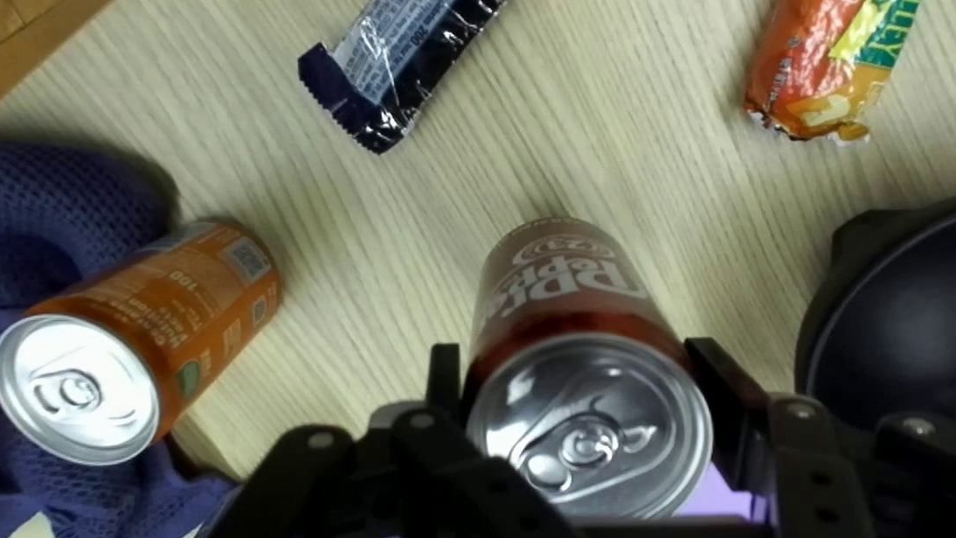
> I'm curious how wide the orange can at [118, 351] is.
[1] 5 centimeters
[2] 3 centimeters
1
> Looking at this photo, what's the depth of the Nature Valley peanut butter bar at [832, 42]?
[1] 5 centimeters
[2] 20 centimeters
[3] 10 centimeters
2
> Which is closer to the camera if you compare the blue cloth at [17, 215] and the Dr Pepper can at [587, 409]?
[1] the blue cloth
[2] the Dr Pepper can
2
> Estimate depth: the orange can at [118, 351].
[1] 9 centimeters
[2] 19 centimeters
2
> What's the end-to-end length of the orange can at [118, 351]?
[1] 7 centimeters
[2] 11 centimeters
2
